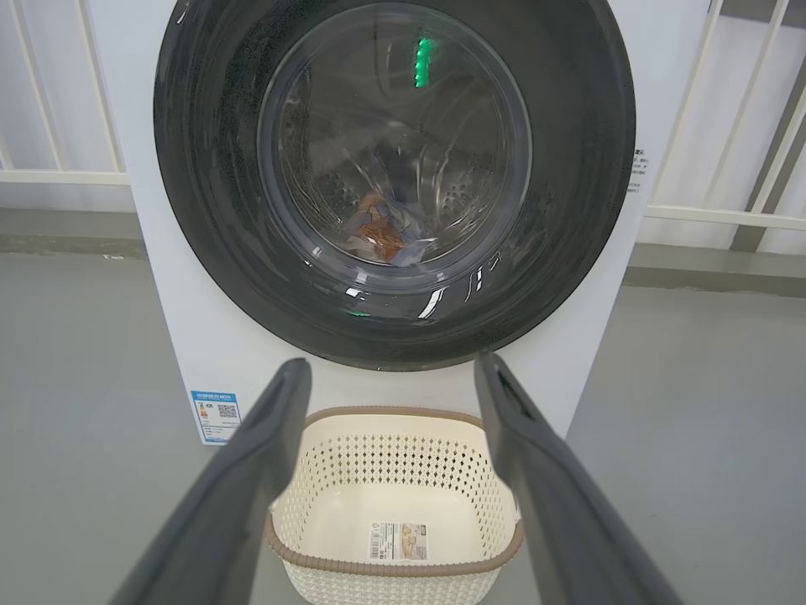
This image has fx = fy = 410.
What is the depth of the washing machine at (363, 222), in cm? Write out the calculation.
Physical size ≈ 58.2 cm
Opposite edges: (140, 222), (639, 222)
Size in pixels = 639 - 140 = 499 px
Distance from the camera = focal length · physical size / size in pixels = 410 · 58.2 / 499 = 47.8 cm
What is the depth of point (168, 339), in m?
0.88
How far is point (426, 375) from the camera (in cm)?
57.6
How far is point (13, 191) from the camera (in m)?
1.23
